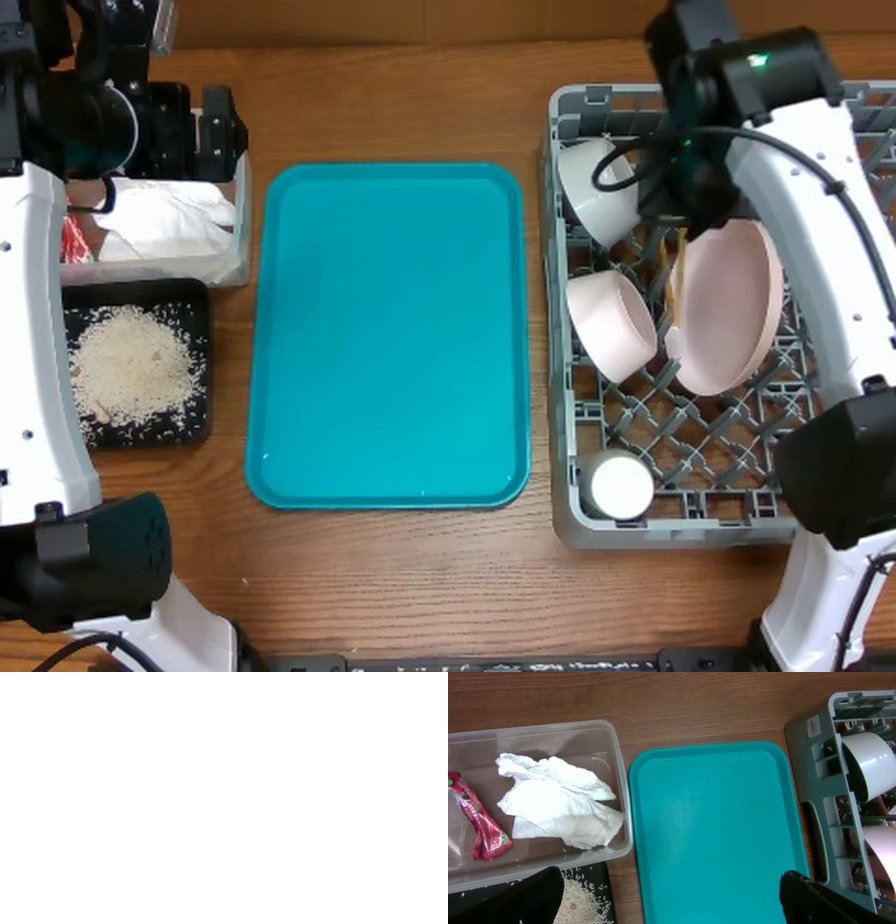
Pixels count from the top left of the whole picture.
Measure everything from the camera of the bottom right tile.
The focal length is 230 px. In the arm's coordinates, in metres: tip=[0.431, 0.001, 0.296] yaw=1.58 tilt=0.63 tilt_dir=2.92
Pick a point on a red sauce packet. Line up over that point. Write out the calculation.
Red sauce packet: at (483, 822)
Going straight down, the gripper lands at: (642, 844)
Error right in the picture ~ -0.232 m
Error up in the picture ~ 0.032 m
Picture right, in the arm's axes = (cos(yaw), sin(yaw)) = (cos(1.58), sin(1.58)) = (-0.009, 1.000)
Picture up, in the arm's axes = (-sin(yaw), cos(yaw)) = (-1.000, -0.009)
Move = error right * picture right + error up * picture up = -0.232 * (-0.009, 1.000) + 0.032 * (-1.000, -0.009) = (-0.030, -0.232) m
Goal = tip + move = (0.431, 0.001) + (-0.030, -0.232) = (0.401, -0.231) m
Length of the move = sqrt((-0.030)**2 + (-0.232)**2) = 0.234 m
Lined up before moving (within 0.02 m)? 0.234 >= 0.02, so no
